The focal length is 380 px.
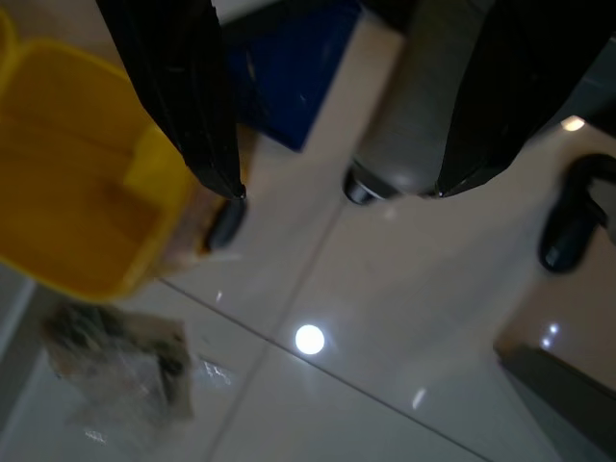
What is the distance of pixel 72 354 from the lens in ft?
2.097

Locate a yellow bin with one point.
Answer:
(66, 192)

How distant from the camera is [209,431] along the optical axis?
696mm

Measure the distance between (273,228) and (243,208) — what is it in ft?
0.211

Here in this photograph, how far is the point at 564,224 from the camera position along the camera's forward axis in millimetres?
617

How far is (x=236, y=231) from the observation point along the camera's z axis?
0.668 m

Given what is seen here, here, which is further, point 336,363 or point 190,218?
point 336,363

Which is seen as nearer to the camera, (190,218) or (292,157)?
(190,218)

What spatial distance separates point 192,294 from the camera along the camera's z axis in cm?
69.1

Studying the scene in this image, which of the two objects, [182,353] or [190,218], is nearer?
[190,218]

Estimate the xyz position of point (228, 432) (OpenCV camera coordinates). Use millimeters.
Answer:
(-146, 361, 693)

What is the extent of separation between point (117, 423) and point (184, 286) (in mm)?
240

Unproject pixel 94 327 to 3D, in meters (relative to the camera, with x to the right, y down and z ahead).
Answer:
(-0.373, 0.159, 0.658)

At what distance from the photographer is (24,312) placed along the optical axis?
620mm

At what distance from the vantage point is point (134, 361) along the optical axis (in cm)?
60.7

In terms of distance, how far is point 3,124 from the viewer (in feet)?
1.338

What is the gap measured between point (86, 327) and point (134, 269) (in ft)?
1.170

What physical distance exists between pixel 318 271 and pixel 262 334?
15.2 centimetres
